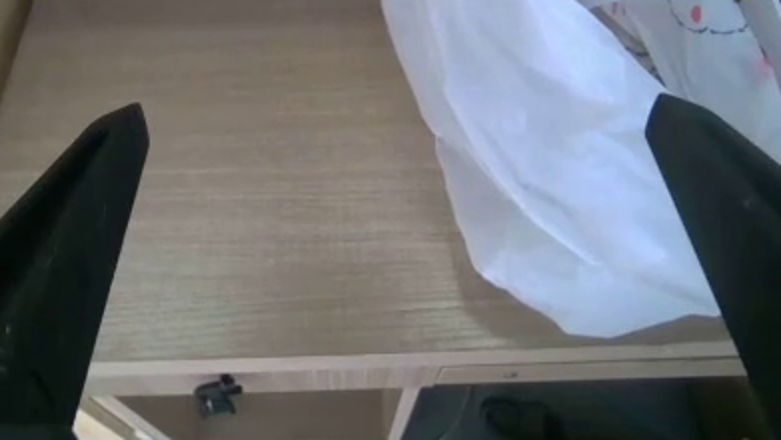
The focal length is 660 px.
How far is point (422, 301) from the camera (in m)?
0.40
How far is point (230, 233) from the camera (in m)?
0.42
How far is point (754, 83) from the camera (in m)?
0.42
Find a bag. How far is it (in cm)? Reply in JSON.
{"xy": [584, 189], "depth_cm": 35.3}
